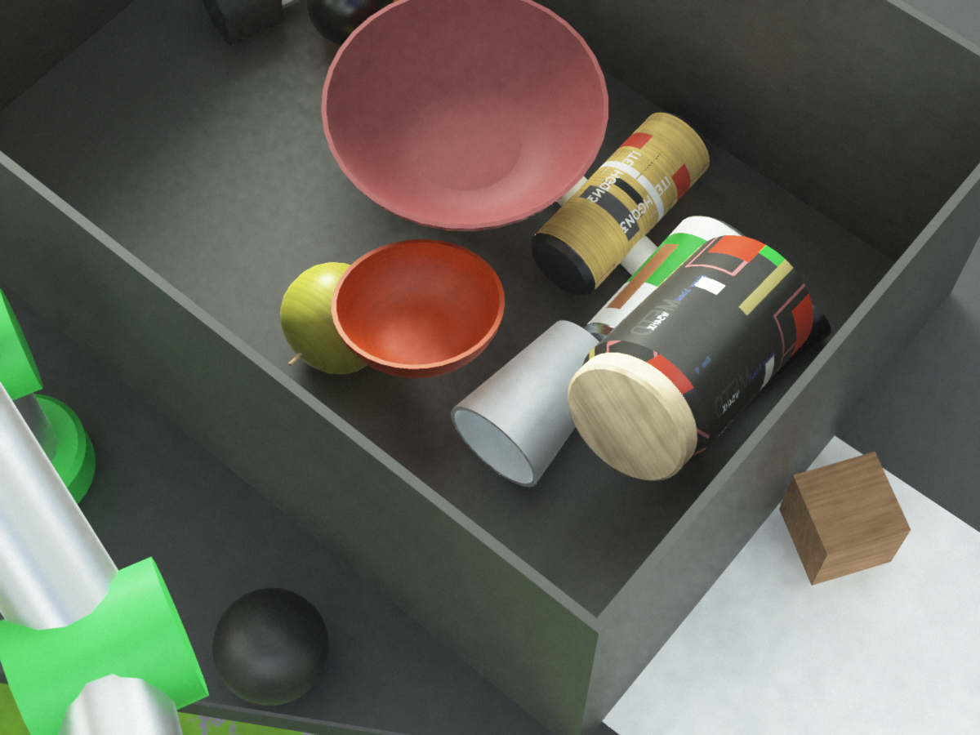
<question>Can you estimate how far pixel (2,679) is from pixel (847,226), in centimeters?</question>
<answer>61.7 cm</answer>
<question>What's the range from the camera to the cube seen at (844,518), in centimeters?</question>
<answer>94.1 cm</answer>
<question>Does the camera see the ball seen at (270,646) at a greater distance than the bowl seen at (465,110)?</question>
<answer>No</answer>
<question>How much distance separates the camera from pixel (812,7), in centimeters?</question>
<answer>95.2 cm</answer>
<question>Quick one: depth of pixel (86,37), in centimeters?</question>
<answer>116.5 cm</answer>
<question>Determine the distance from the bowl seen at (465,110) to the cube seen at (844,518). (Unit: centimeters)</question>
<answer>34.8 cm</answer>
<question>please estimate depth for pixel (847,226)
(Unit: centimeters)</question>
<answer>108.8 cm</answer>
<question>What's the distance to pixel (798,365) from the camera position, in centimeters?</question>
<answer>104.3 cm</answer>
